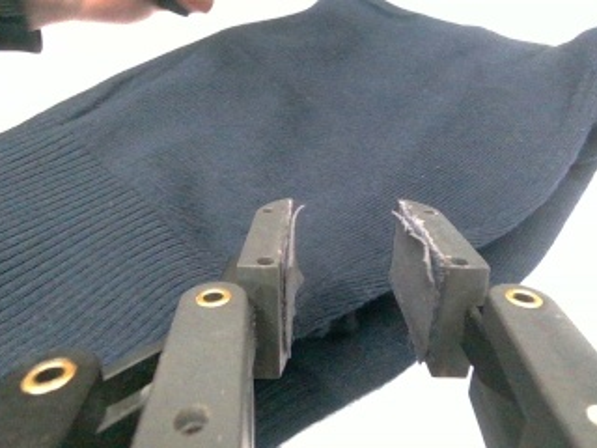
Of the surface at <390, 45> and the surface at <68, 280>, which lies nearer to the camera? Tell me briefly.
=> The surface at <68, 280> is closer.
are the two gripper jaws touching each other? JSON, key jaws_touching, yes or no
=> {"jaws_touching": "no"}
Which is nearer in depth, the surface at <351, 376> or the navy knit sweater at <338, 120>? Tell me briefly.
=> Going with the surface at <351, 376>.
Quick check: how far is the navy knit sweater at <338, 120> from the surface at <390, 45>? Round it. Tell me briefly.
=> Straight line: 9 cm.
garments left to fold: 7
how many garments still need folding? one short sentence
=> There are 7 garments left to fold.
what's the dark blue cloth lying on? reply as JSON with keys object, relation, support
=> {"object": "dark blue cloth", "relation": "on", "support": "white surface"}
Find how much deeper the surface at <347, 70> is than the surface at <301, 374> in this image. Round it. Tell me briefly.
=> Looks like 14 cm.
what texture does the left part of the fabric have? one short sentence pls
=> It has a ribbed texture with parallel raised lines.
